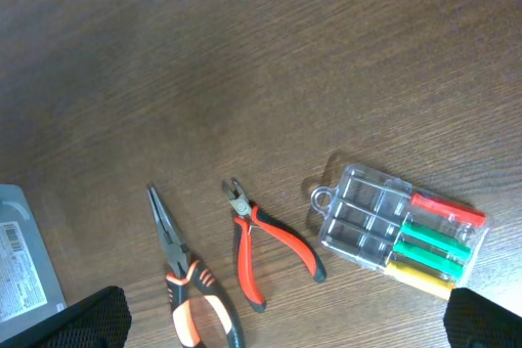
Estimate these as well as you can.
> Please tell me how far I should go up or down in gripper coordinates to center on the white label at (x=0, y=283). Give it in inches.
Down by 4.4 in
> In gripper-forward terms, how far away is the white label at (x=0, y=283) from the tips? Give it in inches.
5.2 in
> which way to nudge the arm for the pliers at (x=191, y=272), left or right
Left
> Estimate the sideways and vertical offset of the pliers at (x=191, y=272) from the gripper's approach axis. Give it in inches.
Left by 3.2 in / down by 4.6 in
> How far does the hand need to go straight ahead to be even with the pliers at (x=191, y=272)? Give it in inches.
6.0 in
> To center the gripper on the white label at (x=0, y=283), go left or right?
Left
